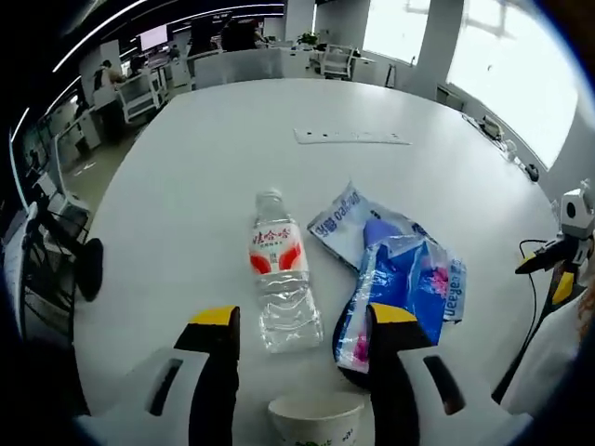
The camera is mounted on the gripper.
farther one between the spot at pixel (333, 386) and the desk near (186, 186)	desk near (186, 186)
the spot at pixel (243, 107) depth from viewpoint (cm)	48
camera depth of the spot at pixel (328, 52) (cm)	216
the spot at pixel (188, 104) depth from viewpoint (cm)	52
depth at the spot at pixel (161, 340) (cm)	14
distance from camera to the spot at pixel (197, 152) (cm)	33
